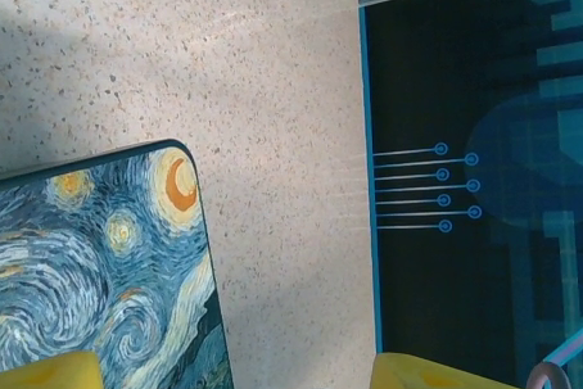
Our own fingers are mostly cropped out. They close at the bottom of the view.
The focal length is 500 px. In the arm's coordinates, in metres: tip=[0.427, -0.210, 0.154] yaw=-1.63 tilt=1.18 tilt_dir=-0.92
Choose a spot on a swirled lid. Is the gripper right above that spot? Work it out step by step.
Swirled lid: at (10, 272)
Spot straight below the gripper: (9, 352)
Offset right in the picture ~ -0.002 m
Offset up in the picture ~ 0.020 m
Picture right, in the arm's axes = (cos(yaw), sin(yaw)) = (cos(-1.63), sin(-1.63)) = (-0.059, -0.998)
Picture up, in the arm's axes = (-sin(yaw), cos(yaw)) = (0.998, -0.059)
Move = offset right * picture right + offset up * picture up = -0.002 * (-0.059, -0.998) + 0.020 * (0.998, -0.059) = (0.020, 0.001) m
Target = tip + move = (0.427, -0.210) + (0.020, 0.001) = (0.447, -0.209) m
Distance to move = sqrt(0.020**2 + 0.001**2) = 0.02002 m
Lined up (within 0.02 m)? 0.02002 >= 0.02, so no
